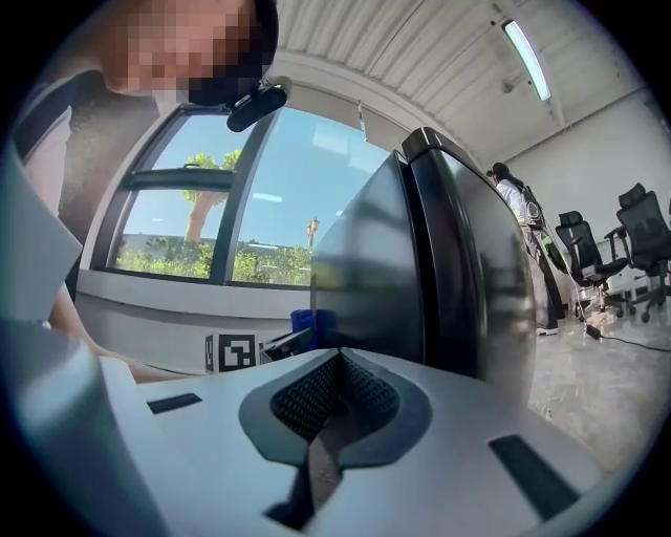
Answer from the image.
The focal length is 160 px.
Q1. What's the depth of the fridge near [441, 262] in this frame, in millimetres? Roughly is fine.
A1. 96 mm

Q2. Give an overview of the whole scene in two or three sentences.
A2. A fisheye view shows a bright indoor room with a big window looking out on greenery and blue sky, and a tall, dark, shiny appliance-like unit in the middle. A person with a blurred face leans in at the upper left, while another person stands near some office chairs on the right. Part of a pale device with dark, textured gripping surfaces fills the foreground.

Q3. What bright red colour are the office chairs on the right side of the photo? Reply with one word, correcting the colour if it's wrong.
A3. Black

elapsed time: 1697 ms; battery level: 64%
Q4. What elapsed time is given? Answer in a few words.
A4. 1697 ms

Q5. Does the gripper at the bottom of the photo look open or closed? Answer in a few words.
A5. It looks open.

